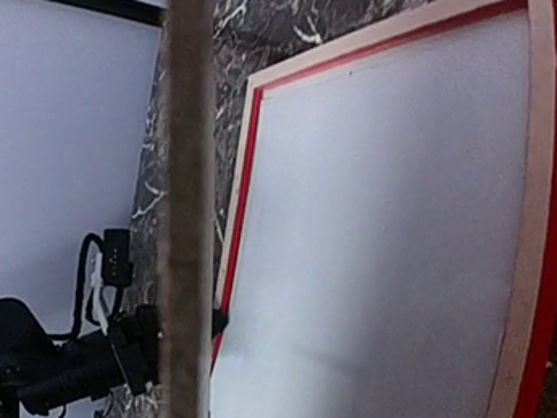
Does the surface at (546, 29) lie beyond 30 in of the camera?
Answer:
No.
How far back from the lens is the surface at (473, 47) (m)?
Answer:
Approximately 0.312 m.
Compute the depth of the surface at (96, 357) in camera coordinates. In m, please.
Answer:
I'd estimate 0.452 m.
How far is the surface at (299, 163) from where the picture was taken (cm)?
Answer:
I'd say 46.6 cm.
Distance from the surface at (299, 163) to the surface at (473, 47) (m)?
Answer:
Somewhere around 0.193 m.
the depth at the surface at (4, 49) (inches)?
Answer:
Around 32.4 in.
